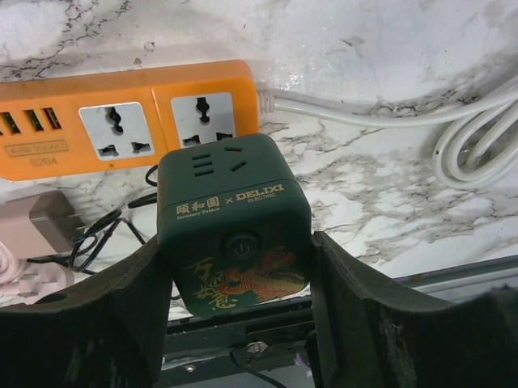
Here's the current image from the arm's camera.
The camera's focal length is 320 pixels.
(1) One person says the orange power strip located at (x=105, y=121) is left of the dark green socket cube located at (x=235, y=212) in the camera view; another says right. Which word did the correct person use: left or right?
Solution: Left.
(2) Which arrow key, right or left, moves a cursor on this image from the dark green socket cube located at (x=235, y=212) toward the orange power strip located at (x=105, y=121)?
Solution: Left.
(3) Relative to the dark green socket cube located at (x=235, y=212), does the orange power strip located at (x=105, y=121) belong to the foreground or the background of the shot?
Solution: The background.
